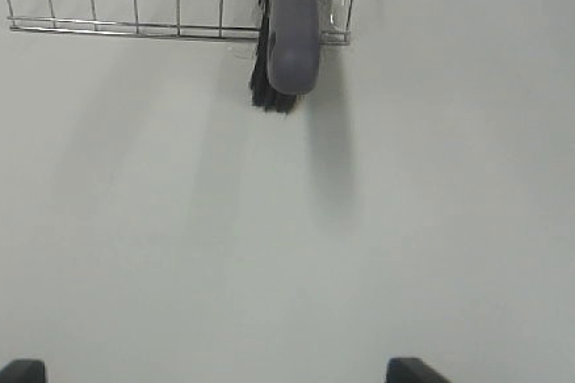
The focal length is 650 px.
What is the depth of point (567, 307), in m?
0.404
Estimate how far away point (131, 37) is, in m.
0.578
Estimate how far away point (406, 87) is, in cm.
53.7
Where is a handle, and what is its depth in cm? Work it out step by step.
Position in the image: (293, 11)
Edges: (269, 18), (318, 18)
Span in pixels = 318 - 269 = 49 px
Actual span ~ 2.7 cm
Depth = focal length * actual span / span in pixels = 650 * 2.7 / 49 = 35.8 cm
